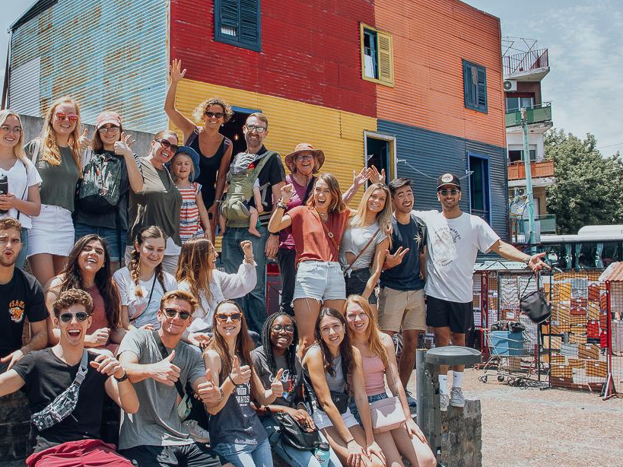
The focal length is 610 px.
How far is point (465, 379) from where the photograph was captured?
13067 millimetres

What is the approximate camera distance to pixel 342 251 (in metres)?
5.88

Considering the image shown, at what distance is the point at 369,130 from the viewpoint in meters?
16.0

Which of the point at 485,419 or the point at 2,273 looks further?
the point at 485,419

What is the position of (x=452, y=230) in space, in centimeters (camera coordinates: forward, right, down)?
(612, 141, -3)

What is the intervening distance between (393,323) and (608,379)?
23.6ft

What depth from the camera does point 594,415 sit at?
31.6 ft

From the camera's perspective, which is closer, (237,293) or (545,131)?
(237,293)

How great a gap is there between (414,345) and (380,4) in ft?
42.6

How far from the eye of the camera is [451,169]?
18.4 m

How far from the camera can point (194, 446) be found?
154 inches

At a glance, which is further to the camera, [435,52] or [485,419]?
[435,52]

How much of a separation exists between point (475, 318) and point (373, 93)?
6.49 metres

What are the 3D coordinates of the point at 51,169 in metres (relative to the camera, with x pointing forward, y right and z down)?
(4.73, -2.06, -0.51)

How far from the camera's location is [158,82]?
12.1 m

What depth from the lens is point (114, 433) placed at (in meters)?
3.75

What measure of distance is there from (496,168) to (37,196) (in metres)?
17.6

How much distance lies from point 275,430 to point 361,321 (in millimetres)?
1144

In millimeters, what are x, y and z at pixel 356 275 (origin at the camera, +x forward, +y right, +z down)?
(5845, 429, 405)

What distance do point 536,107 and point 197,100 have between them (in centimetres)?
3146

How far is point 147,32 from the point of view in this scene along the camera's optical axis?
40.7 ft

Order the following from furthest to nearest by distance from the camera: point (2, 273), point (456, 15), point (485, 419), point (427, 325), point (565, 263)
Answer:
point (565, 263) > point (456, 15) > point (485, 419) > point (427, 325) > point (2, 273)

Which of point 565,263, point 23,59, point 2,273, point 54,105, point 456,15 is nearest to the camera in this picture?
point 2,273
